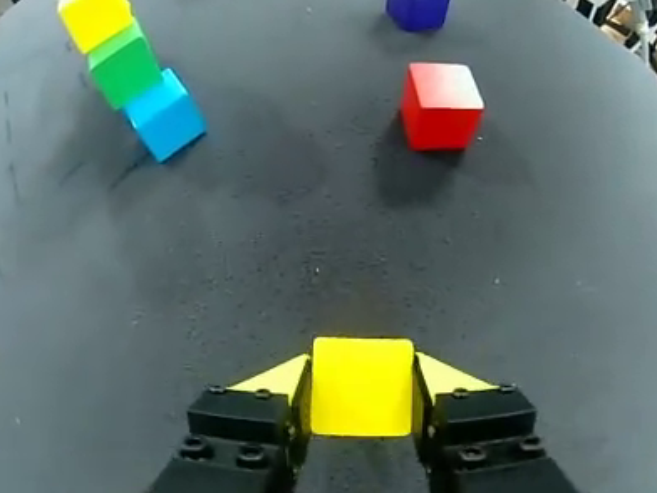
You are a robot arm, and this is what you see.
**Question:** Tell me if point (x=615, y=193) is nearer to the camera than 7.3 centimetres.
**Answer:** Nope

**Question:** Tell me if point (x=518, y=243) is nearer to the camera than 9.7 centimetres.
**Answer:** Nope

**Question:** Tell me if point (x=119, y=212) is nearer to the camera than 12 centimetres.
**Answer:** Nope

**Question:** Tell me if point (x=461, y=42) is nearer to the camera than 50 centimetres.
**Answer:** Yep

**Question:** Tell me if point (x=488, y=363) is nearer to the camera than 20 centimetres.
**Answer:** Yep

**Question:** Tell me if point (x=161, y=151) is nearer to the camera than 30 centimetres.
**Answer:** Yep

